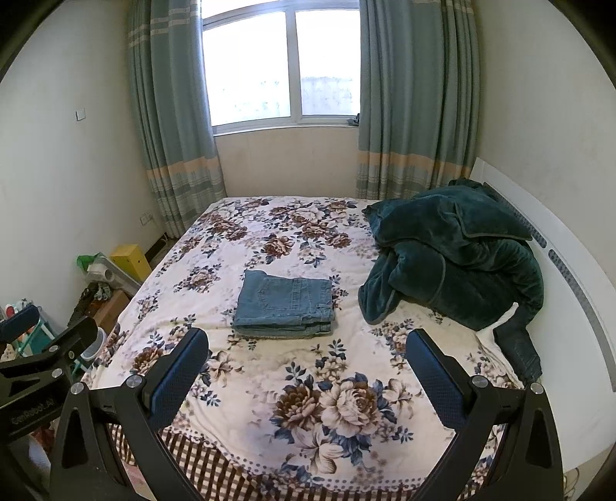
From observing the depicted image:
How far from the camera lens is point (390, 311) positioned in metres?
0.854

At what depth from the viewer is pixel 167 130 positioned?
1482 millimetres

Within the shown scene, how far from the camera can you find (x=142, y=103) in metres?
1.275

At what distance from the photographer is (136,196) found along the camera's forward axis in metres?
1.689

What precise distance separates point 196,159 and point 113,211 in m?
0.847

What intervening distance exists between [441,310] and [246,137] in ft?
5.609

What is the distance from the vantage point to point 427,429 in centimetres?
49.0

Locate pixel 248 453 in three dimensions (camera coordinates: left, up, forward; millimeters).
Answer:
(158, -518, 468)

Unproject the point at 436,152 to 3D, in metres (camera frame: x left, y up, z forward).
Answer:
(-0.927, 0.781, 1.373)

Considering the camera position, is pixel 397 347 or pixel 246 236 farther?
pixel 246 236

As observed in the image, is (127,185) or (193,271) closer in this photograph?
(193,271)

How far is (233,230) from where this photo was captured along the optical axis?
4.446 feet

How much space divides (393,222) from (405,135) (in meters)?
0.915

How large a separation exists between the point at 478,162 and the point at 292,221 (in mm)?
1381

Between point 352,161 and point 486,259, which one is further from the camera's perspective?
point 352,161

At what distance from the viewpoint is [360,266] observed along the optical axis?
1.051 metres

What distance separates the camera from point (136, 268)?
1.511 metres
